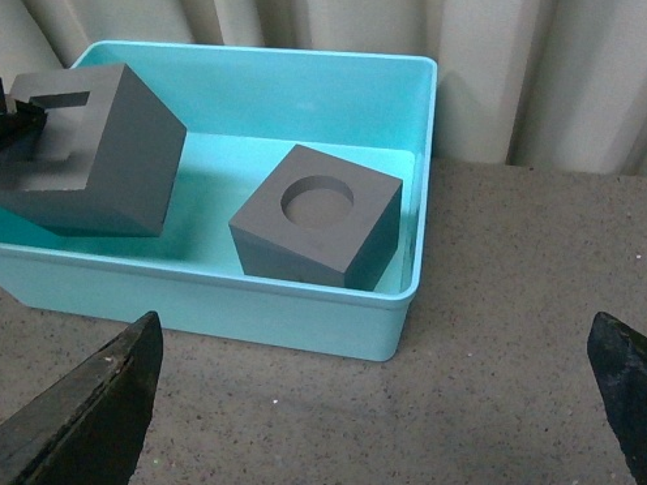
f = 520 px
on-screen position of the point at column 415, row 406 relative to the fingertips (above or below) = below
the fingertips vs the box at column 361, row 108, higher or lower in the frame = lower
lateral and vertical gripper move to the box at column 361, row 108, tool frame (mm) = right by 27 / down by 90
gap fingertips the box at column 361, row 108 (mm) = 396
